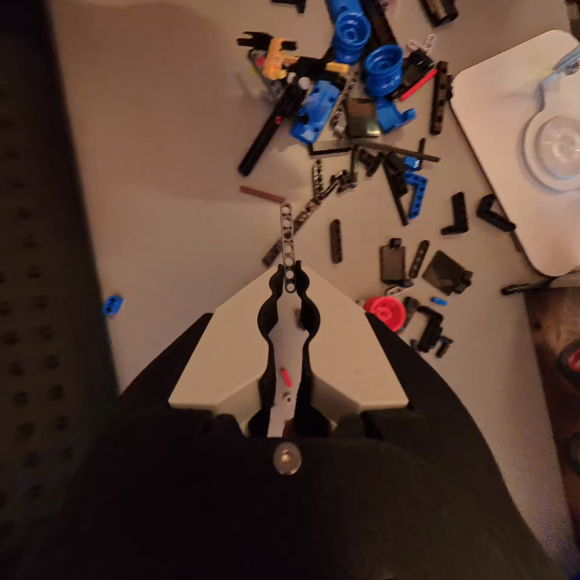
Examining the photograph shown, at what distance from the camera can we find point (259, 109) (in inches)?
8.56

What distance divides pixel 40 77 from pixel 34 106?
0.085 feet

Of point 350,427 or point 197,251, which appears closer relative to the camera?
point 350,427

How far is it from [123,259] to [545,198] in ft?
1.324

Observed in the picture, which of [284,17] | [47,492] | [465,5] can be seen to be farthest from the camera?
[465,5]

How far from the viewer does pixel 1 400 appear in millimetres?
167

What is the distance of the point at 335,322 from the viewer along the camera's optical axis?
9.0 cm

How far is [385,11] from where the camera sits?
229 millimetres

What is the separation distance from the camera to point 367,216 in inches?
8.94

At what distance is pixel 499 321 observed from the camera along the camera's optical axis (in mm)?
240

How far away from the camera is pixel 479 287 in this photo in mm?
238

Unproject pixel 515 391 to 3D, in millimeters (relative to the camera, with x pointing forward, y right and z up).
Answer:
(239, 221, -99)

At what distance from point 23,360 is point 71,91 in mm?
212

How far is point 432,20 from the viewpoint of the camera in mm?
238

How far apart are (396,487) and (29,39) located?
1.105 ft

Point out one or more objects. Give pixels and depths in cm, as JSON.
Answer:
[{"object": "grey beam", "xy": [288, 241], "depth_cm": 15.1}, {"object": "table", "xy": [175, 201], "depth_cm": 20.6}]

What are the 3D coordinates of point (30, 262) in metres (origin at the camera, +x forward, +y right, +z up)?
(0.172, -0.184, 0.019)

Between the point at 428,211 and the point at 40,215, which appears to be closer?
the point at 40,215
